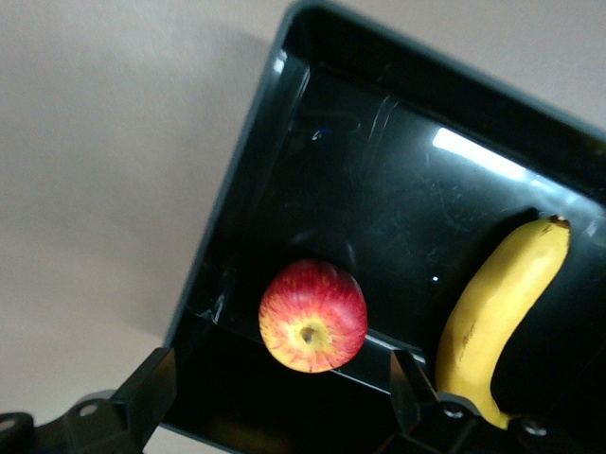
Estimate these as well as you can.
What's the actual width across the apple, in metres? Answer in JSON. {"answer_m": 0.07}
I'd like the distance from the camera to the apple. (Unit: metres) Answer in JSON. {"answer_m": 0.23}
